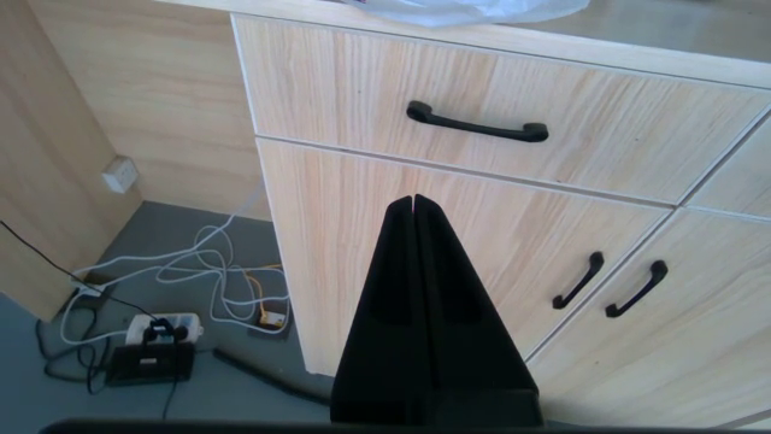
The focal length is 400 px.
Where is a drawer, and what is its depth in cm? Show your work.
Location: (643, 128)
Opposite edges: (246, 75), (726, 148)
Size in pixels = √((726 − 246)² + (148 − 75)²) = 486 px
Real size ≈ 41.2 cm
Distance from the camera = focal length × real size / size in pixels = 400 × 41.2 / 486 = 33.9 cm
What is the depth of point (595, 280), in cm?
49.9
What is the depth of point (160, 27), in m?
0.85
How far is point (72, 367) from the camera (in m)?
1.01
